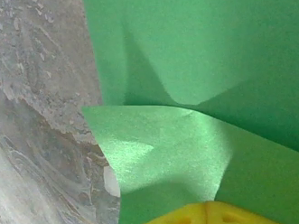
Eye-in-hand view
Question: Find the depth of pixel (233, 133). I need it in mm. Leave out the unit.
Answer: 78

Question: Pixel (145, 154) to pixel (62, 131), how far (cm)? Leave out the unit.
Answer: 5.0

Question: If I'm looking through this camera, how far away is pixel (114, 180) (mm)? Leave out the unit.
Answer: 128

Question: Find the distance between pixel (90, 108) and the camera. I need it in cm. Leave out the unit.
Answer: 11.5

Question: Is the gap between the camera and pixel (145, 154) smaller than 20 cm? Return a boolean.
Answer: True

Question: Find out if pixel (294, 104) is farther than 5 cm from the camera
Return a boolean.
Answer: True

